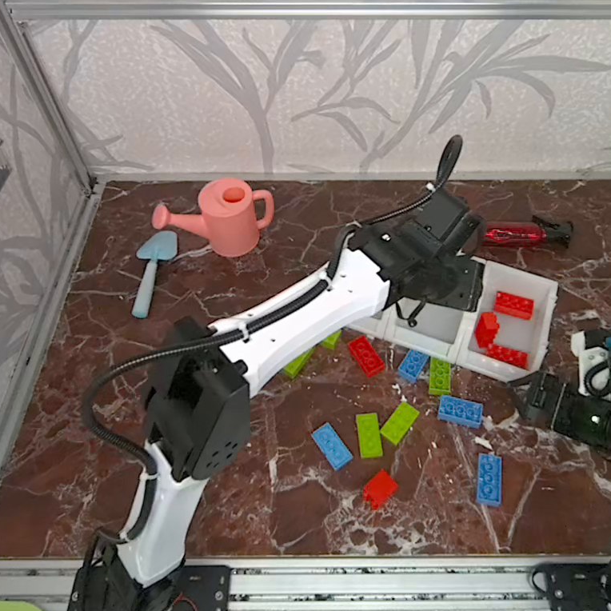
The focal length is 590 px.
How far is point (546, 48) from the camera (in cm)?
105.3
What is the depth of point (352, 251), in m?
0.605
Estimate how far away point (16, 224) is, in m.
1.031
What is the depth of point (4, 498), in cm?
83.5
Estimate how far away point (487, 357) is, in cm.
93.4
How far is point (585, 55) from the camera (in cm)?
106.2
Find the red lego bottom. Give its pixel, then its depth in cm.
(381, 486), 82.1 cm
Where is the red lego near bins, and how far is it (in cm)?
(362, 351), 95.7 cm
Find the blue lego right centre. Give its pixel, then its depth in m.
(450, 409), 0.899 m
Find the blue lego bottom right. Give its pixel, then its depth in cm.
(490, 470), 83.6 cm
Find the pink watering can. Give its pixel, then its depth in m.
(225, 205), 1.036 m
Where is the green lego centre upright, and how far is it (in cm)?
(369, 435), 88.5 cm
